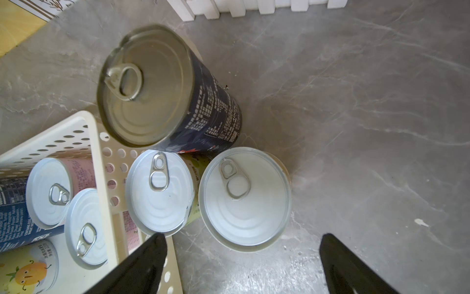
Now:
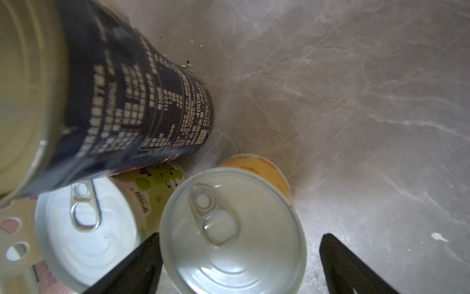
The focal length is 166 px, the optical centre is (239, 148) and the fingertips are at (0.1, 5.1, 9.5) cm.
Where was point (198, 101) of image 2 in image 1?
[234, 110]
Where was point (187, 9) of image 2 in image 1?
[227, 51]
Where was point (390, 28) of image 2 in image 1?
[371, 63]
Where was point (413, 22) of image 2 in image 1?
[388, 60]
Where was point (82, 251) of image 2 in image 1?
[153, 206]
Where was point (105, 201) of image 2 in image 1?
[173, 171]
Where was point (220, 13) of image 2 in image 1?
[250, 54]
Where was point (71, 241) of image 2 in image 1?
[146, 199]
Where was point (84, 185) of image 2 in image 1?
[160, 160]
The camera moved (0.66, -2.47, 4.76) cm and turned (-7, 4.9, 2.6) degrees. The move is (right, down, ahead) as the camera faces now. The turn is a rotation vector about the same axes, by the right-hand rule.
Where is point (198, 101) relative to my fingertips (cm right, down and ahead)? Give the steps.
Match in image 1: (234, 110)
Lens distortion: small
Without the rotation = (234, 110) rotated by (7, -4.9, -2.6) degrees = (217, 88)
Shift in x = 217 - 198 = 19 px
Pixels from centre = 217 - 239 = -22 px
Depth = (focal length * move right - pixels from centre * move ahead) / shift = (166 * 0.66 - (-22) * 4.76) / 19 = (109.56 - (-104.72)) / 19 = 214.28 / 19 = 11.3 cm
Right of the camera ~ -2.8 cm
Down from the camera ~ -3.0 cm
From the fingertips = (right, down, depth) - fingertips = (-2.8, -3.0, 11.3) - (0.1, 5.1, 9.5) = (-2.9, -8.1, 1.8) cm
Between the fingers? no
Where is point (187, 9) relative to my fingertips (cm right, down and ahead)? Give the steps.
Match in image 1: (227, 51)
Lens distortion: small, but non-square pixels can throw off triangulation
Estimated depth ~ 14.3 cm
Right of the camera ~ -4.6 cm
Down from the camera ~ -11.2 cm
From the fingertips = (right, down, depth) - fingertips = (-4.6, -11.2, 14.3) - (0.1, 5.1, 9.5) = (-4.7, -16.3, 4.8) cm
Between the fingers? no
